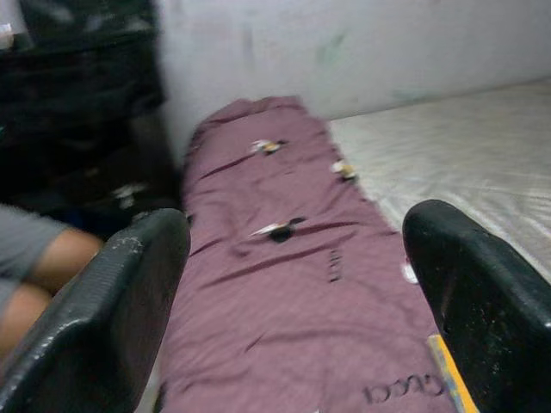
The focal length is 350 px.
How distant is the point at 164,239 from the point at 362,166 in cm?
100.7

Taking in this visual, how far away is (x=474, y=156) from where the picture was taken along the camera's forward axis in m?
0.983

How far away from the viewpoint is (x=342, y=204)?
82.7 centimetres

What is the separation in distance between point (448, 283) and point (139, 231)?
0.069 m

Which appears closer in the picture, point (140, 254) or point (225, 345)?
point (140, 254)

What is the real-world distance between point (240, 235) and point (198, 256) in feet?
0.339

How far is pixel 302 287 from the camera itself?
2.032 ft

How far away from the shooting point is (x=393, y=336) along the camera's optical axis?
487mm

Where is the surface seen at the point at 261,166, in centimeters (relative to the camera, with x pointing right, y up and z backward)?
(-5.0, 11.9, -107.1)

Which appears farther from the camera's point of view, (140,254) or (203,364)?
(203,364)

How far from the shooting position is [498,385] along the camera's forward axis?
6.3cm

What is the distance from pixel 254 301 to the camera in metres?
0.612

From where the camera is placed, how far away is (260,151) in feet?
3.824

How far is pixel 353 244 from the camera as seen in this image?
2.276ft

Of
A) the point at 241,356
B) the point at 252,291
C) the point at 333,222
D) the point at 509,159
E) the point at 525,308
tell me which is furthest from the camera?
the point at 509,159

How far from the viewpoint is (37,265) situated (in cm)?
72.3

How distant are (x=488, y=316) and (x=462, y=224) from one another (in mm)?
22

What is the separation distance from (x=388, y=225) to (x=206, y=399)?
0.470 m

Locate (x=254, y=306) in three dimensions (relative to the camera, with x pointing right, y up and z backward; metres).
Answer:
(-0.040, -0.174, -0.602)

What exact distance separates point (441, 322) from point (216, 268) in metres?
0.654

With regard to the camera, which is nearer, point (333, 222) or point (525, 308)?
point (525, 308)

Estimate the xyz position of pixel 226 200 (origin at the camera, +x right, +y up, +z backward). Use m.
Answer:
(-0.135, 0.012, -0.933)

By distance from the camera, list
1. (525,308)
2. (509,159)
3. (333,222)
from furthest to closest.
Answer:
(509,159) → (333,222) → (525,308)
